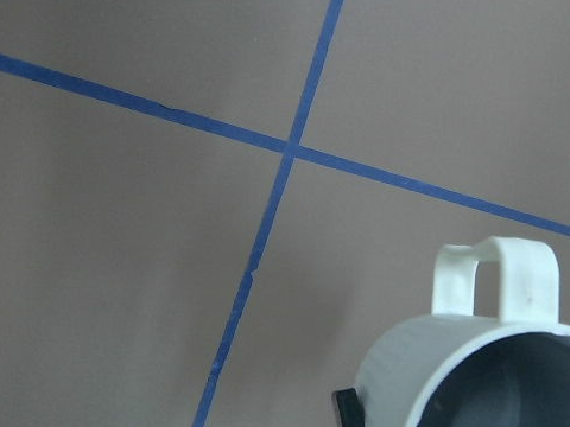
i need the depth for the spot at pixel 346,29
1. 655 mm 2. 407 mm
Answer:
2
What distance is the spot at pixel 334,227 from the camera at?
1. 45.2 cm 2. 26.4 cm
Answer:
1
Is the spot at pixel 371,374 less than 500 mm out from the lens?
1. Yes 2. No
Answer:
1
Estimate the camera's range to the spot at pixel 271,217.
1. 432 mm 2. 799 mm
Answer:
1
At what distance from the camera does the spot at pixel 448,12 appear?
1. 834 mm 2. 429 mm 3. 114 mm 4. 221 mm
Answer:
2
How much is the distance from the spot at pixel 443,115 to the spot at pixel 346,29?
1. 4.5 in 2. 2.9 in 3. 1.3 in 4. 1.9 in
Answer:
1
